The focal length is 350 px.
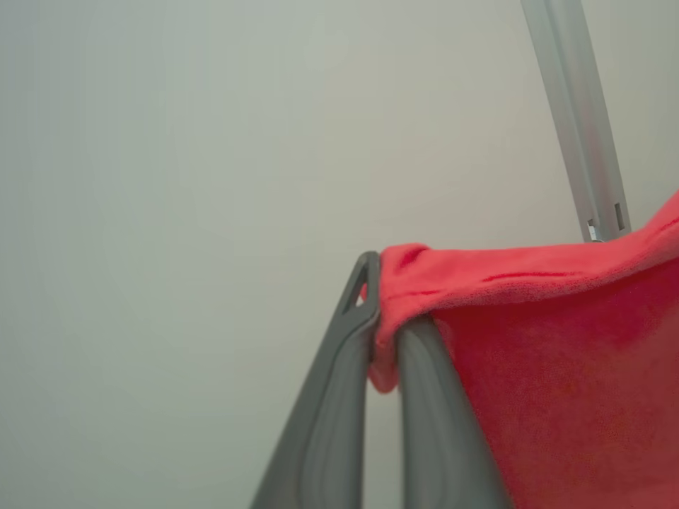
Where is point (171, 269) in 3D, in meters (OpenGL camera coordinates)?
(-0.153, -0.014, -0.331)

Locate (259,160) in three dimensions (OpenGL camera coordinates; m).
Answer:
(-0.072, 0.086, -0.319)

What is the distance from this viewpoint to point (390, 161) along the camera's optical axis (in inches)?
13.02

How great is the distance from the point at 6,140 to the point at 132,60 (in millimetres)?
127

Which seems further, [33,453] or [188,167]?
[33,453]

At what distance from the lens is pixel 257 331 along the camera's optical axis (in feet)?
1.15

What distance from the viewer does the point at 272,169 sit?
0.32 metres

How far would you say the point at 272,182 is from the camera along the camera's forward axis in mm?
324

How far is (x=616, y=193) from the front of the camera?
0.36m

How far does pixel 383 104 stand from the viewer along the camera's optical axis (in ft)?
1.05

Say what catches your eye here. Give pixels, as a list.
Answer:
- red jersey (590, 367)

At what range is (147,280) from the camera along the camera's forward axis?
33.0 centimetres

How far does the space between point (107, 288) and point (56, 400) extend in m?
0.12

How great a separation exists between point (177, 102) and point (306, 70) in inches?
4.53

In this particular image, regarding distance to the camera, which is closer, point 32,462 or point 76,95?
point 76,95

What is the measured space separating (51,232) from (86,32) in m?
0.17

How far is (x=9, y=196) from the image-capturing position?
0.30m
